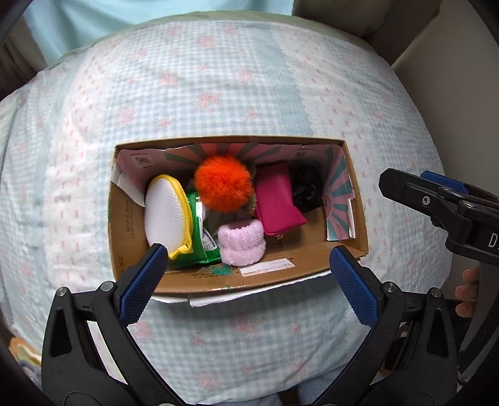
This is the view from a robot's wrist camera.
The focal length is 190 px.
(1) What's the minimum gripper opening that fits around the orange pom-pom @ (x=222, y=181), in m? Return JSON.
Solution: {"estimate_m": 0.068}
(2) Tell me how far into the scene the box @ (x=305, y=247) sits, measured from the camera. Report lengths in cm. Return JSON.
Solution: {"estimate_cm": 28.3}
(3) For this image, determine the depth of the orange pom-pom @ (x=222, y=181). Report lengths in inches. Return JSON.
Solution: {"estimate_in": 8.7}
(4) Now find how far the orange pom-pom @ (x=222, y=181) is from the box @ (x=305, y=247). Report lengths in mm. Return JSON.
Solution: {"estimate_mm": 167}
